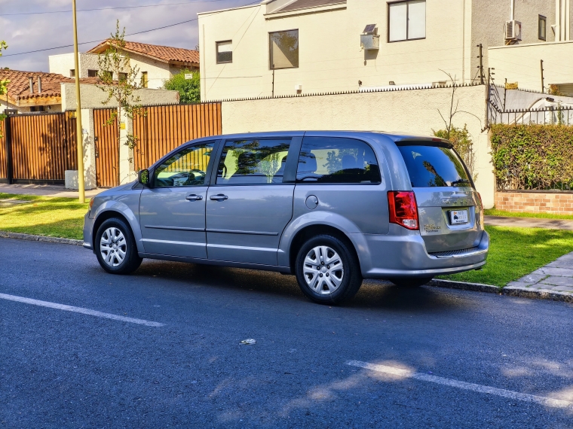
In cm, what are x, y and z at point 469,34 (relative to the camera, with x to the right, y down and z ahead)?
(612, -604, 2436)

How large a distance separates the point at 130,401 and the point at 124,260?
4.58m

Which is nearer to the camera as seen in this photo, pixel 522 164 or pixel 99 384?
pixel 99 384

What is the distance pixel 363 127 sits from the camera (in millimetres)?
17516

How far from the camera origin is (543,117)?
1709cm

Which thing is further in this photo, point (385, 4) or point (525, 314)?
point (385, 4)

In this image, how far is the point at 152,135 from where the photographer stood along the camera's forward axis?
847 inches

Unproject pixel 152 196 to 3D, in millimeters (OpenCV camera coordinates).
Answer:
(-1591, -220, 8656)

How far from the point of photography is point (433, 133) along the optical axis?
53.5 ft

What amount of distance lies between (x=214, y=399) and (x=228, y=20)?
27.4m

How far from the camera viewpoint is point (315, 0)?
2967 cm

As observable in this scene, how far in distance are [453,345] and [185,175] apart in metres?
3.98

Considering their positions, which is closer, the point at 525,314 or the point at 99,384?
the point at 99,384

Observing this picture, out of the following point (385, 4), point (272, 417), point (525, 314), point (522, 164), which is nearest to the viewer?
point (272, 417)

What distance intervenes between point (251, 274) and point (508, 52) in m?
18.7

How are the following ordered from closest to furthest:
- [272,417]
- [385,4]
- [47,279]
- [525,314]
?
[272,417], [525,314], [47,279], [385,4]

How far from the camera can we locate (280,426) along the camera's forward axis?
4.10 meters

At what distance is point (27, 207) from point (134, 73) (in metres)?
6.96

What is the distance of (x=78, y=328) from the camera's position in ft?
20.6

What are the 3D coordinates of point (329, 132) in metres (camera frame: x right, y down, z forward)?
(0.45, -0.85, 7.54)

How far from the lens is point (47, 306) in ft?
23.4

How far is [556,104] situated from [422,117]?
5.73 m

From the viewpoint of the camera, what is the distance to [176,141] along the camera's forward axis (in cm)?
2094
